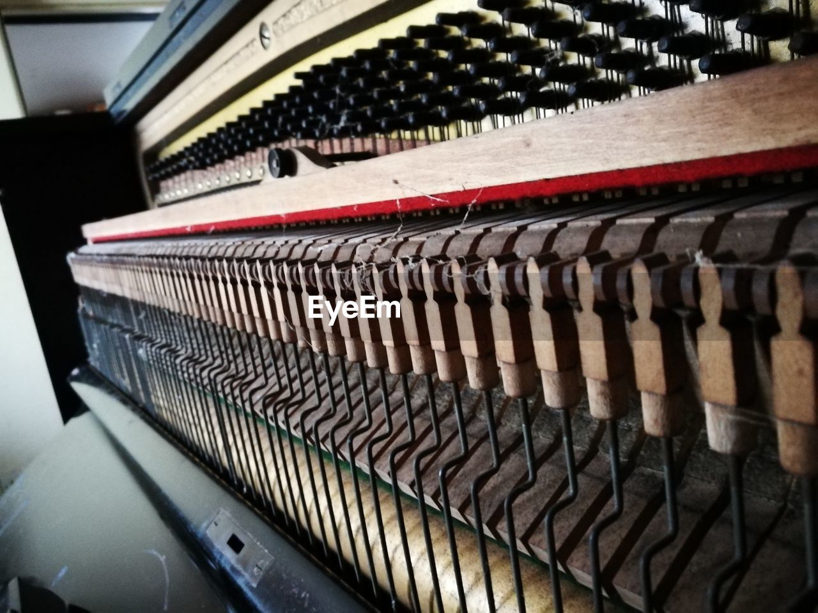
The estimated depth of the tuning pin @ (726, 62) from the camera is 0.379 metres.
